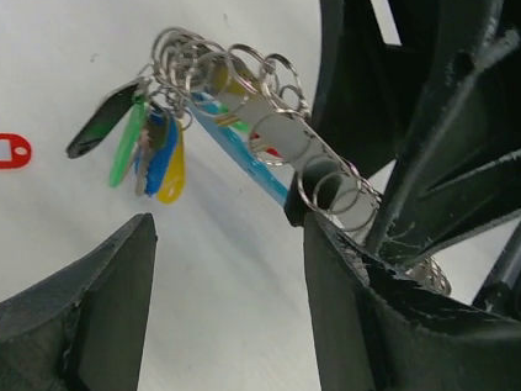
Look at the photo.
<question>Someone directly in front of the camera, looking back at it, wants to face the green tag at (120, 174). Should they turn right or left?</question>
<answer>right</answer>
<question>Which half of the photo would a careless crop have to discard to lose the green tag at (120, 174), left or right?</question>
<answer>left</answer>
